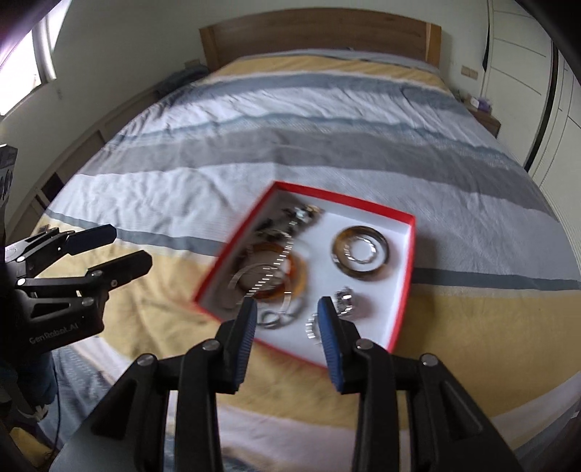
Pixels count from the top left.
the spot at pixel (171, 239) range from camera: 12.3 in
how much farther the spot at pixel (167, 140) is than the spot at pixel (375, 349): 19.6 in
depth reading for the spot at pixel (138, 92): 46.3 in
